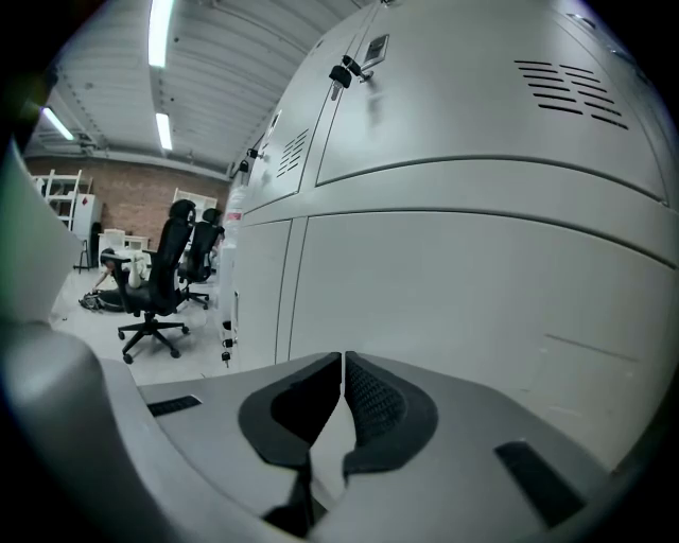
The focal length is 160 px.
Input: Does this frame include the plain door panel? (yes/no)
Output: yes
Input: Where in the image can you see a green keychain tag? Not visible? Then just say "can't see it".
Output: can't see it
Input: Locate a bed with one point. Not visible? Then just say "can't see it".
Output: can't see it
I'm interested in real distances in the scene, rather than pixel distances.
Input: How much distance lies between the spot at x=207, y=353 and the spot at x=470, y=372, point to point? Round it. Say it as you would aloud.
Output: sixty-five inches
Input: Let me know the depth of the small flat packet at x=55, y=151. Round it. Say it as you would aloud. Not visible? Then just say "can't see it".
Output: can't see it
Input: Judging from the image, how far is the spot at x=264, y=196 from the spot at x=220, y=224? Round it. Say it as you would aloud.
Output: ninety-two inches
